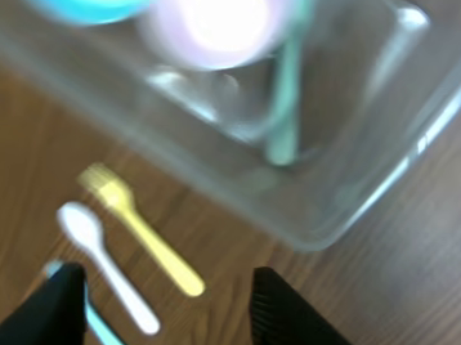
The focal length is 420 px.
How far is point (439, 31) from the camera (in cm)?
30.4
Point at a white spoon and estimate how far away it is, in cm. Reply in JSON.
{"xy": [76, 218], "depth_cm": 41.2}
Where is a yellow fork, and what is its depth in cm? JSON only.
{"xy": [99, 179], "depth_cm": 40.1}
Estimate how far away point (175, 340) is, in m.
0.427
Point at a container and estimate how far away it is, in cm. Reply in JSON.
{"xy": [411, 31], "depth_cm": 30.9}
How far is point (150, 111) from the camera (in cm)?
37.4
